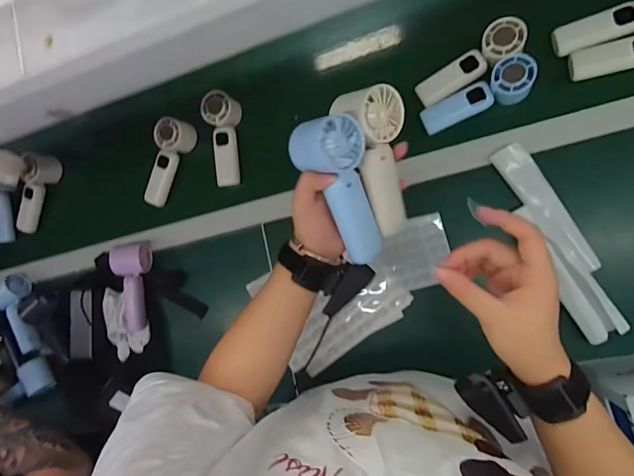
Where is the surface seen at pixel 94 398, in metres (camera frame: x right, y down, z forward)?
(-0.383, 0.275, 0.650)

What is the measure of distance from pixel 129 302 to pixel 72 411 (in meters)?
0.21

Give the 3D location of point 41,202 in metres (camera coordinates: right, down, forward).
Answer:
(-0.537, -0.068, 0.728)

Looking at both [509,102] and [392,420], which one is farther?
[509,102]

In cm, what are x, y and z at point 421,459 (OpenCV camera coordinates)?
(7.6, 16.4, 30.1)

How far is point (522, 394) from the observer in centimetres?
34.8

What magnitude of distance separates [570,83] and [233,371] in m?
0.59

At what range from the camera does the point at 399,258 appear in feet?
2.01

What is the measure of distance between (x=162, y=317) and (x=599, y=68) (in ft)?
2.51

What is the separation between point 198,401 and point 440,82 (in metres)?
0.54

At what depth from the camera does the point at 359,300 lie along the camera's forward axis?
617 mm

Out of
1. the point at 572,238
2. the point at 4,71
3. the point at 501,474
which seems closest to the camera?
the point at 4,71

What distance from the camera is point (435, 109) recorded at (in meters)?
0.60

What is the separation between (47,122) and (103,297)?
465 mm

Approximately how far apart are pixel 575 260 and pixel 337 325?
33.1cm

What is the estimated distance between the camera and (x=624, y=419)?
56.4cm

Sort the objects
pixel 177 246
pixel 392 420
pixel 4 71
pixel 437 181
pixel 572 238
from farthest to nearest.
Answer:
1. pixel 177 246
2. pixel 437 181
3. pixel 572 238
4. pixel 392 420
5. pixel 4 71

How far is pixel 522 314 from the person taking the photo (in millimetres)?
330

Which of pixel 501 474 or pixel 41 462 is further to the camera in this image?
pixel 41 462

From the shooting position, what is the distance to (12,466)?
21.69 inches

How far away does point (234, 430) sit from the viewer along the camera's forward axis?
33.5cm

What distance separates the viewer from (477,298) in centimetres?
33.7

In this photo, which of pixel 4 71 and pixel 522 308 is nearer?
pixel 4 71
